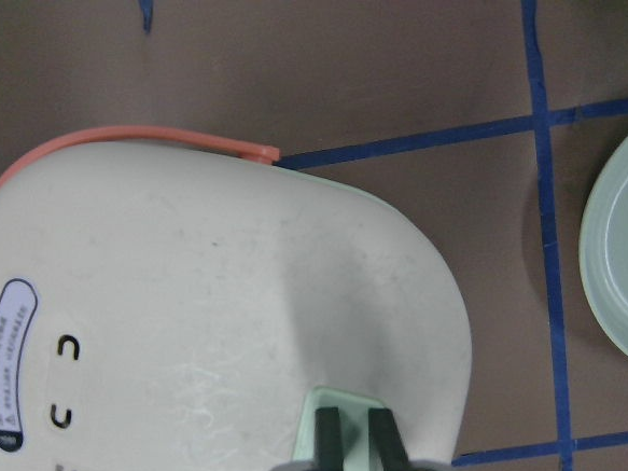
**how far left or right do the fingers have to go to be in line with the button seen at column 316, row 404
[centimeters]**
Left by 1.2 centimeters

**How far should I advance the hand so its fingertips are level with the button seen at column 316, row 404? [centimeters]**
Roughly 0.8 centimeters

